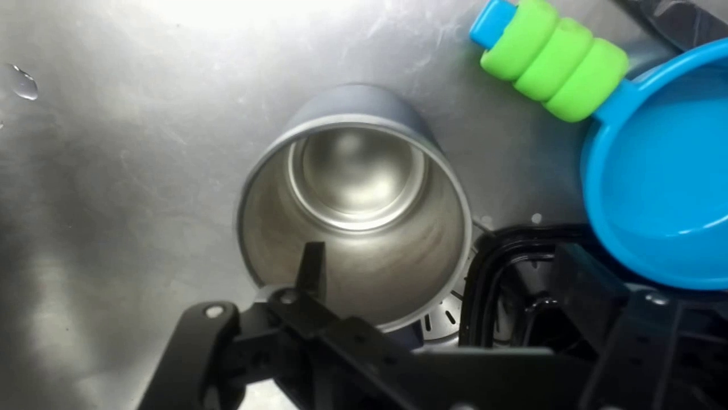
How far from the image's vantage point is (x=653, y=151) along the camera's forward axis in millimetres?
230

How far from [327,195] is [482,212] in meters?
0.093

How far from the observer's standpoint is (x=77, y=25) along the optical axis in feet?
0.725

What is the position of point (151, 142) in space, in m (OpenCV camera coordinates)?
(-0.123, -0.037, 0.242)

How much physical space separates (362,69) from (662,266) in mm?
186

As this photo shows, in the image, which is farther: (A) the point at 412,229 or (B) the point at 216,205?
(B) the point at 216,205

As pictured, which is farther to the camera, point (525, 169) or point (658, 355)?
point (525, 169)

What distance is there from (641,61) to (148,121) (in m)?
0.268

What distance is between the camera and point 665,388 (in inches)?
2.94

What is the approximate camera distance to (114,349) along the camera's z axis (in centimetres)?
29.7

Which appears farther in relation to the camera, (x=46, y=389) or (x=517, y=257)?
(x=46, y=389)

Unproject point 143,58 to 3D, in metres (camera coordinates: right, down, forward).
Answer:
(-0.119, -0.080, 0.226)

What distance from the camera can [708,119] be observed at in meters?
0.221

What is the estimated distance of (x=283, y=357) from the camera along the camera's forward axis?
11.5 cm

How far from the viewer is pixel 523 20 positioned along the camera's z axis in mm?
173

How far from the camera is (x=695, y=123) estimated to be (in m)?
0.223

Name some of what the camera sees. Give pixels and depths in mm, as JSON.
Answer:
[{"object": "bright blue pan", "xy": [671, 171], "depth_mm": 233}, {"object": "cup", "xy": [353, 256], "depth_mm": 222}, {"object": "black container", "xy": [483, 291], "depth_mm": 251}]

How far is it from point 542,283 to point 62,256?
297 mm
